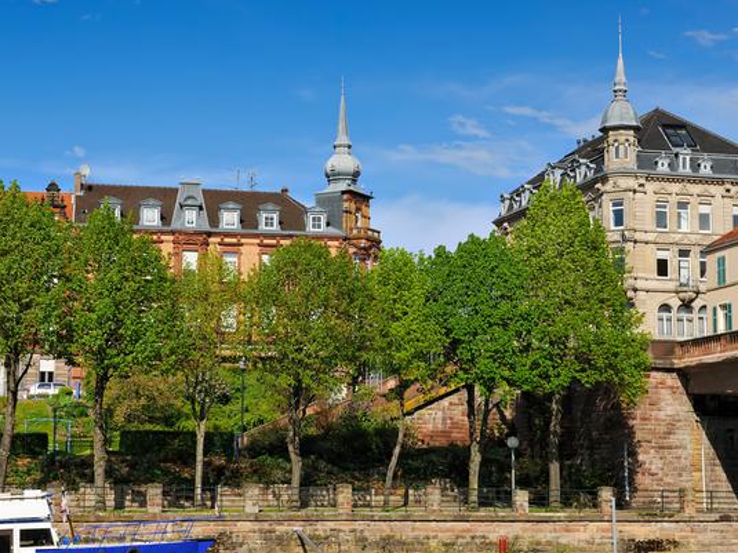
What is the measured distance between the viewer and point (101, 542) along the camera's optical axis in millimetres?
52634

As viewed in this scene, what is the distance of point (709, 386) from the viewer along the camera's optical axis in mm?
64442

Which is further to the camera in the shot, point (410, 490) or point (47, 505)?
point (410, 490)

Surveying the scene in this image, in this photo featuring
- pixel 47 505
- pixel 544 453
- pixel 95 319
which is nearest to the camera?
pixel 47 505

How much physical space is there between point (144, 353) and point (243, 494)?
8150 millimetres

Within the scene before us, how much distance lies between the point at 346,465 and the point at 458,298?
1261 centimetres

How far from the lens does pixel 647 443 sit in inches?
2571

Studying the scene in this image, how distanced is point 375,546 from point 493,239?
62.3 ft

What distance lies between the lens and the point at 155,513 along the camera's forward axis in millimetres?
56684

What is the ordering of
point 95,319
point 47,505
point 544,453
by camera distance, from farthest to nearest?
point 544,453 > point 95,319 > point 47,505

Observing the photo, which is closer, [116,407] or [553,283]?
[553,283]

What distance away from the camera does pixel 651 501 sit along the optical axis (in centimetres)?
6328

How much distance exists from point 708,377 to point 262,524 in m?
24.1

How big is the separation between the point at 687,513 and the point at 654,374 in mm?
8527

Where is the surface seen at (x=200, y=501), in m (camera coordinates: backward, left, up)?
(-59.54, 7.83, -10.46)

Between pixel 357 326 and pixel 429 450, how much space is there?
11.2 m

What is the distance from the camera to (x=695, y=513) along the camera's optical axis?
198ft

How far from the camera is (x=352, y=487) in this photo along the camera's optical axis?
213ft

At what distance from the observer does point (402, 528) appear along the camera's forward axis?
57.2 m

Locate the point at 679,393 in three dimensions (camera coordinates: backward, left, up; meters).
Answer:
(-66.30, -16.02, -6.05)

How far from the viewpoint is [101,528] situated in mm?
54511

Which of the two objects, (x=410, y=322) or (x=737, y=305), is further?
(x=737, y=305)

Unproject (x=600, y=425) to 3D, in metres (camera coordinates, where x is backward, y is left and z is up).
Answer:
(-69.37, -12.52, -8.05)
